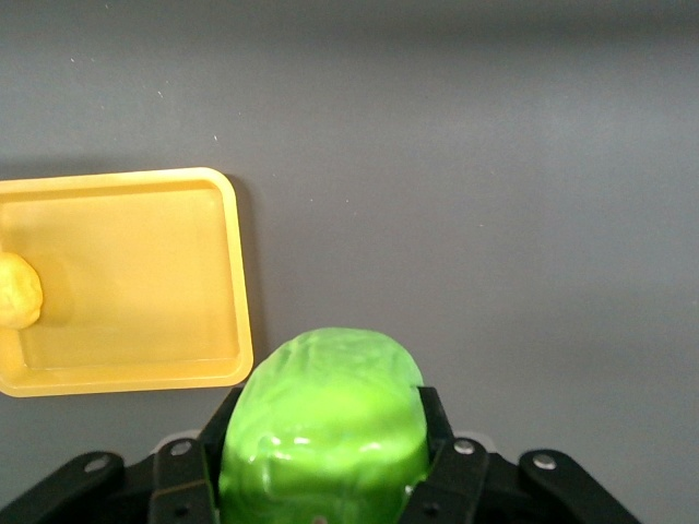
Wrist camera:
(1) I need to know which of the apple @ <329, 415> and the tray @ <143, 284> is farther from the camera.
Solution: The tray
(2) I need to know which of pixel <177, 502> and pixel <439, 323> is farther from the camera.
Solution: Pixel <439, 323>
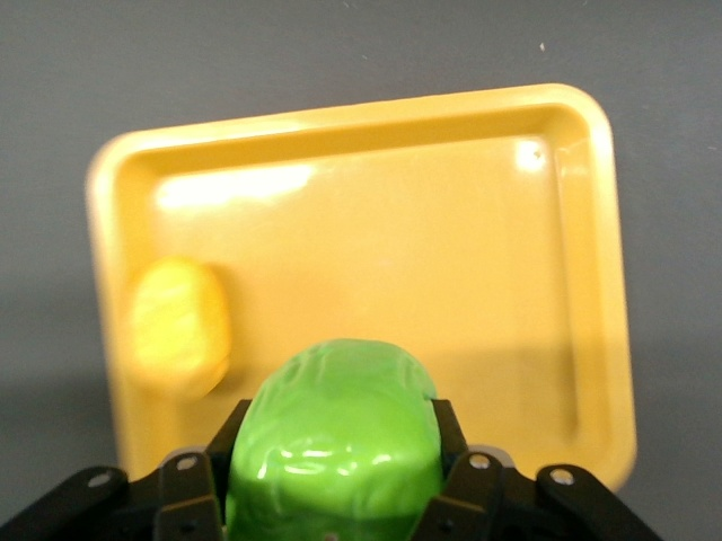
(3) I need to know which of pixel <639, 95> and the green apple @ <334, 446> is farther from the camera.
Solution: Pixel <639, 95>
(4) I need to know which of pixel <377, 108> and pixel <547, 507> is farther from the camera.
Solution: Pixel <377, 108>
